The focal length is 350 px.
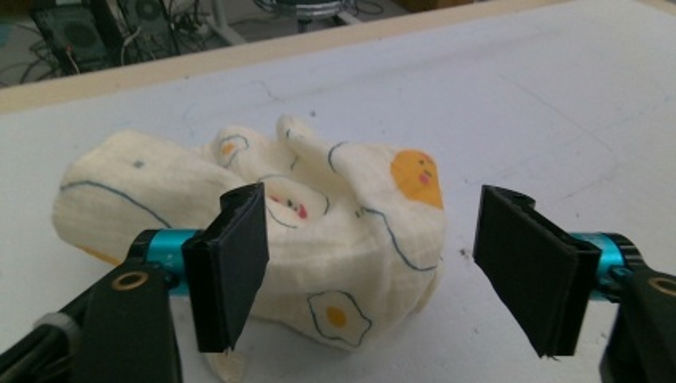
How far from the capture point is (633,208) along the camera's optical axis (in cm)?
22.6

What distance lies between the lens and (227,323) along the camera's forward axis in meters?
0.072

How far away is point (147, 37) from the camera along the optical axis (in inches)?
53.40

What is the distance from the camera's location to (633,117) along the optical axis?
0.294m

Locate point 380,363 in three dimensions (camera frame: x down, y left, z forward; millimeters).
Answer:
(78, -19, 157)

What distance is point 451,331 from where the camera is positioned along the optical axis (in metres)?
0.168

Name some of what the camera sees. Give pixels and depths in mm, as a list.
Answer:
- cloth (351, 208): 138 mm

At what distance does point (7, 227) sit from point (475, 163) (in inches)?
11.64

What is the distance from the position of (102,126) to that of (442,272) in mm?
259

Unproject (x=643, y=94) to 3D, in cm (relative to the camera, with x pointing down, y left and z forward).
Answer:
(-9.0, -28.3, 31.8)

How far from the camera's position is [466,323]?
171mm

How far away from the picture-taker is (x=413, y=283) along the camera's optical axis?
0.133m

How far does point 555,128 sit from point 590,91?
8.0 cm

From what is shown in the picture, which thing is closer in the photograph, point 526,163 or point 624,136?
point 526,163

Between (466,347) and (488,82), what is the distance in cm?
24.9

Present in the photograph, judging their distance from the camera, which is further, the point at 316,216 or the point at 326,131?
the point at 326,131

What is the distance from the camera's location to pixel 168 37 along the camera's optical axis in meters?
1.400
